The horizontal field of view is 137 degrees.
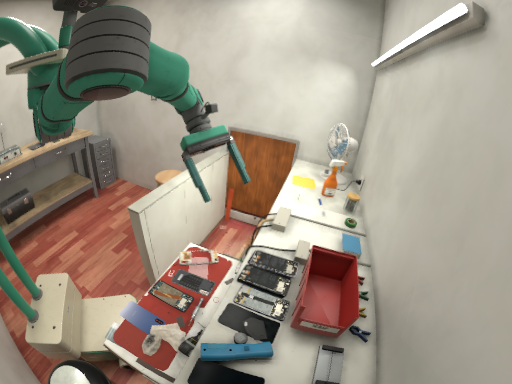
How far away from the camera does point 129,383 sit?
2.237 feet

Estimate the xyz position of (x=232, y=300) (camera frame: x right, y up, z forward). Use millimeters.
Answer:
(-68, -312, 560)

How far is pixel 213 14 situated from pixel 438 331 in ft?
7.360

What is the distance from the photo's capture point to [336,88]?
1397mm

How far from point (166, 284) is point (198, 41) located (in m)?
1.881

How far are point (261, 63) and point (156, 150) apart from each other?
1450mm

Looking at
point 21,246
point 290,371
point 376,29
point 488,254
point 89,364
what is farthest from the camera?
point 21,246

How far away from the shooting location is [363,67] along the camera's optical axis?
125.6 cm

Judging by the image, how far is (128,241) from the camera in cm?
165.3

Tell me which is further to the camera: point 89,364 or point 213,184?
point 213,184

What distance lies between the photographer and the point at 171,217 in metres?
1.273

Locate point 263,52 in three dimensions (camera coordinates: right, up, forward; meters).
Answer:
(0.059, 1.094, 1.438)

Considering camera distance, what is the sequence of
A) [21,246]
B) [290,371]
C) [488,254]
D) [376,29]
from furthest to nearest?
[21,246], [376,29], [290,371], [488,254]

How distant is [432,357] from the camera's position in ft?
0.704

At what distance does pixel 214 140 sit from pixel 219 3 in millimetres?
1679

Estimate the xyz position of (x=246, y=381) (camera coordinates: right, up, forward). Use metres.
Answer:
(-0.021, -0.424, 0.348)

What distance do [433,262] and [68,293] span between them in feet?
4.846

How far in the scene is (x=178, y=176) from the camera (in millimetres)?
1358

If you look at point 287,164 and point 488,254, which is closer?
point 488,254

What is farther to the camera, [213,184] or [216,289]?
[213,184]

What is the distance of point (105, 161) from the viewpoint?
87.19 inches

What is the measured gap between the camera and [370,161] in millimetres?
1141

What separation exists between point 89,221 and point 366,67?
286.4 centimetres
